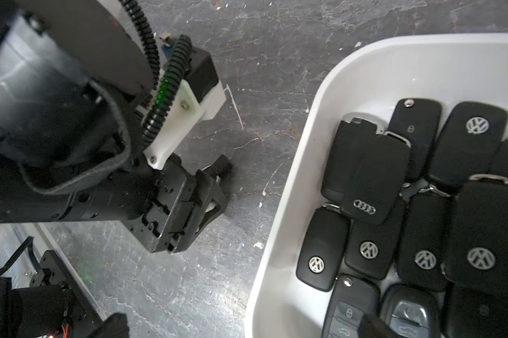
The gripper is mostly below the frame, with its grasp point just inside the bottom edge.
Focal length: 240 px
> whats the distance gripper tips -> the black VW car key at pixel (409, 312)
Give it in centimeters.
14.0
